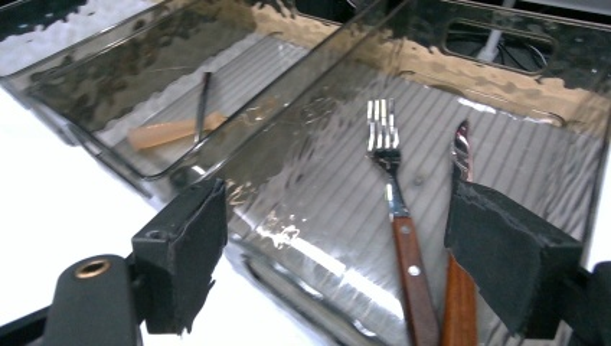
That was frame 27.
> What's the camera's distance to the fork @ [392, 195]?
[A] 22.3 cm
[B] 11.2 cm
A
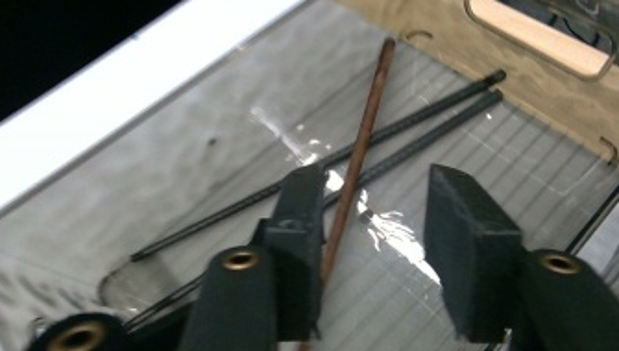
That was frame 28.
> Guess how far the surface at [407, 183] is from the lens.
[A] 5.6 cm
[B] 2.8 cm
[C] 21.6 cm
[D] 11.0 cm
C
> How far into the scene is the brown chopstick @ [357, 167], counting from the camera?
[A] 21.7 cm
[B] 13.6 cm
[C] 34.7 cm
A
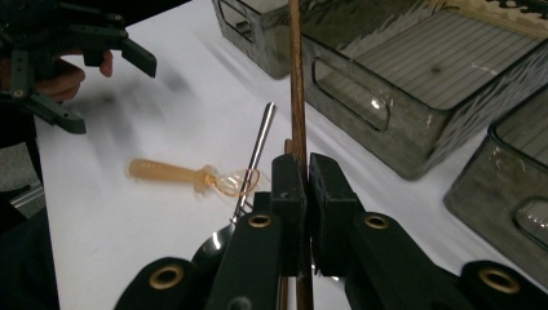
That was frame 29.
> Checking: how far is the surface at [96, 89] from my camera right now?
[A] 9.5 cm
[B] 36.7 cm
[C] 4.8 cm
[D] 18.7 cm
B
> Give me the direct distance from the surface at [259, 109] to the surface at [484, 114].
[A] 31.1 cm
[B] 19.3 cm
B
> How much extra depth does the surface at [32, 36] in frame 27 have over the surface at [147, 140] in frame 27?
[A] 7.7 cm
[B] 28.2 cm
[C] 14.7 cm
A
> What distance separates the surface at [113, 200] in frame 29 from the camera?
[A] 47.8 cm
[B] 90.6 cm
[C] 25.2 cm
C
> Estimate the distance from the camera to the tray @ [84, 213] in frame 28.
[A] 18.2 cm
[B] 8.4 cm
A
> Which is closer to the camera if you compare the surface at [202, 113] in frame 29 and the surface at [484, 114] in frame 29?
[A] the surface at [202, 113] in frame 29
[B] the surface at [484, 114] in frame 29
B
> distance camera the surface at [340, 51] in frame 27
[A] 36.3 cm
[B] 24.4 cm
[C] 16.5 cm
B
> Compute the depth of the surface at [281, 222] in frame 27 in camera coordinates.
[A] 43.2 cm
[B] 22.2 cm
B
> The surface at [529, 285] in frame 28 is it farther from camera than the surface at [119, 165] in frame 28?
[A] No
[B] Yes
A
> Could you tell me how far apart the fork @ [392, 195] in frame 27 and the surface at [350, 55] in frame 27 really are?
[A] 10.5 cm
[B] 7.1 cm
A
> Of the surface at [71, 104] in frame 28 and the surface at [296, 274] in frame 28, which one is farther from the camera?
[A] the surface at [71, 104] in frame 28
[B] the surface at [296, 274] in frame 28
A
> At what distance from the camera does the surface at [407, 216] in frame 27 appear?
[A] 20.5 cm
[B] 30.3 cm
A
